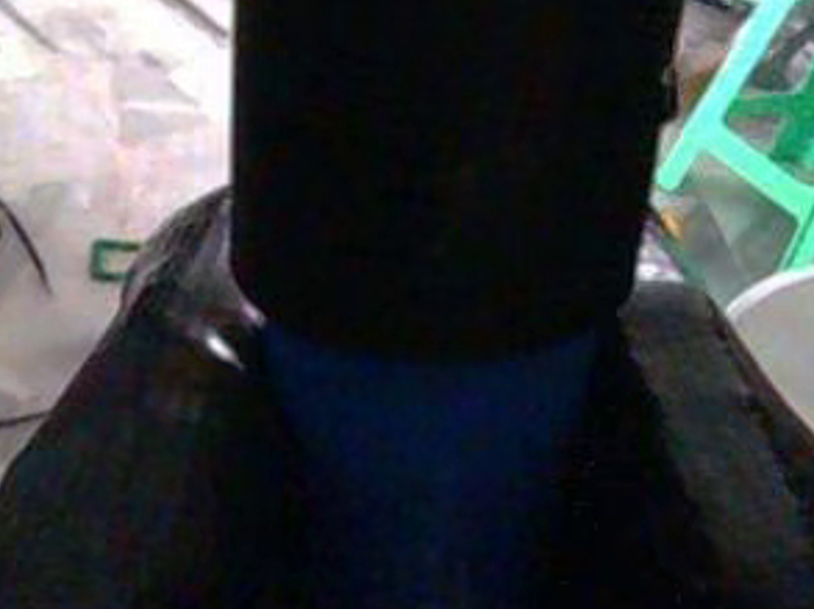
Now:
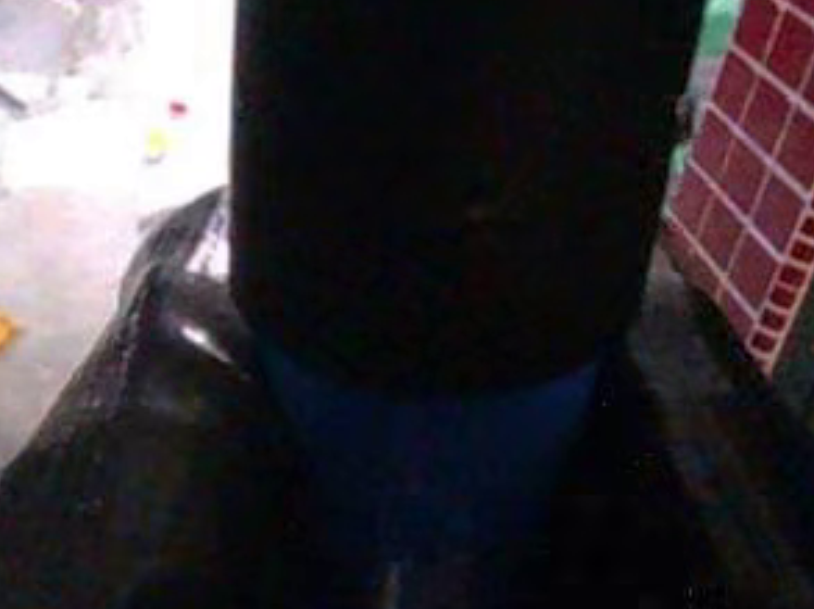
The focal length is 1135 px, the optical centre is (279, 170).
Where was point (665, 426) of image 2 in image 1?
on the gripper
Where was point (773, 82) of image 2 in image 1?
out of view
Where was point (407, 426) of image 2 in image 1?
on the gripper
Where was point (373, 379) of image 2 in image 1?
on the gripper
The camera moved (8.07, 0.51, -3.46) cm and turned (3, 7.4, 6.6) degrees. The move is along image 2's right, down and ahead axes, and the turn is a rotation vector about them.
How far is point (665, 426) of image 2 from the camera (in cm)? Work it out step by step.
Match in image 1: it moves with the camera, so can't triangulate
Estimated depth ≈ 6.6 cm
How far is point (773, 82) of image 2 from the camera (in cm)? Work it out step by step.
Match in image 1: out of view, so can't triangulate
Estimated depth ≈ 79.4 cm
